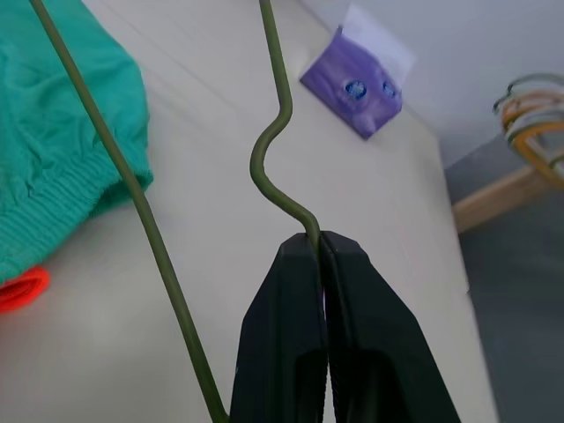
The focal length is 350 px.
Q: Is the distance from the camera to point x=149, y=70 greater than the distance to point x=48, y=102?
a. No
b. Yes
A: b. Yes
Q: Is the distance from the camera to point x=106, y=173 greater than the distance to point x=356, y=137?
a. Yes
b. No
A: b. No
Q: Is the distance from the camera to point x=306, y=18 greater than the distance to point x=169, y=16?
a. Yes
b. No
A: a. Yes
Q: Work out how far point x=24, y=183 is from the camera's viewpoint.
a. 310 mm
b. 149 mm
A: b. 149 mm
